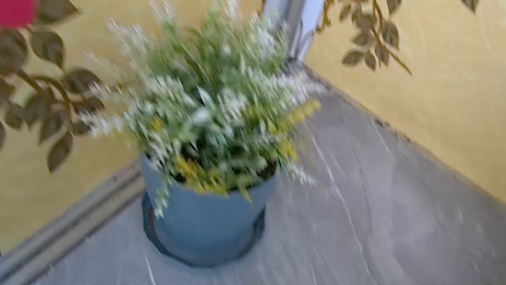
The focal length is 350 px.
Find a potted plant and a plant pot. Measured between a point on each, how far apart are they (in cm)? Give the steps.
Potted plant: pixel (217, 104), depth ≈ 24.0 cm
Plant pot: pixel (211, 228), depth ≈ 30.9 cm
Difference in the image plane ≈ 8.9 cm
Depth difference = 30.9 - 24.0 = 6.9 cm
Straight-line distance = sqrt(difference in the image plane^2 + depth difference^2) = sqrt(8.9^2 + 6.9^2) = 11.3 cm
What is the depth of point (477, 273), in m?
0.460
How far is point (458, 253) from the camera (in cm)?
47.0
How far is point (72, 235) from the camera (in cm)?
35.3
